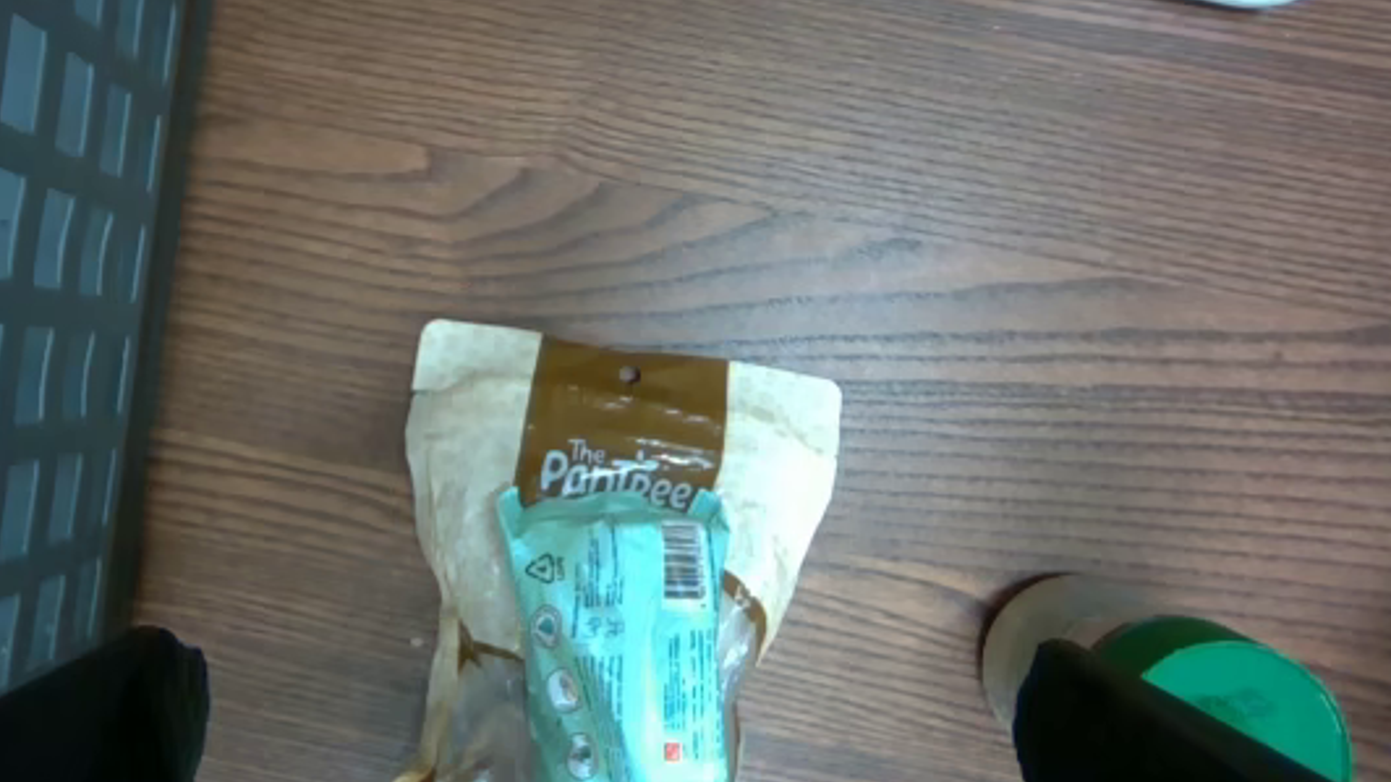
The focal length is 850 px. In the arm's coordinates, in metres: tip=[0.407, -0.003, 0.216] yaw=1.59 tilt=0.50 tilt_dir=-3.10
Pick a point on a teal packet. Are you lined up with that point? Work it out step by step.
Teal packet: pixel (618, 561)
Where the gripper would land: (602, 505)
Error right in the image ≈ 0.006 m
Error up in the image ≈ -0.016 m
Image right, in the arm's axes = (cos(yaw), sin(yaw)) = (cos(1.59), sin(1.59)) = (-0.019, 1.000)
Image up, in the arm's axes = (-sin(yaw), cos(yaw)) = (-1.000, -0.019)
Move = error right × image right + error up × image up = 0.006 × (-0.019, 1.000) + (-0.016) × (-1.000, -0.019) = (0.016, 0.006) m
Goal = tip + move = (0.407, -0.003) + (0.016, 0.006) = (0.423, 0.003) m
Length of the move = √(0.016² + 0.006²) = 0.017 m
Lined up (within 0.02 m)? 0.017 < 0.02, so yes
